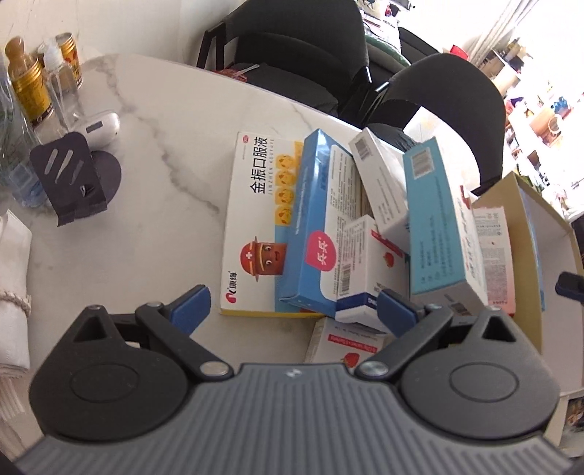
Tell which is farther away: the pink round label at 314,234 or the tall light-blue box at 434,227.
The pink round label.
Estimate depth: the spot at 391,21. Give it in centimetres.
Around 207.3cm.
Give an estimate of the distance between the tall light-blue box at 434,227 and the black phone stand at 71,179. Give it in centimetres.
Around 28.9cm.
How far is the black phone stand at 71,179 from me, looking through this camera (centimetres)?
Around 17.5cm.
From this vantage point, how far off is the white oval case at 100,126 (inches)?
Around 9.1in.
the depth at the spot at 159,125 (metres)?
Around 0.285m.
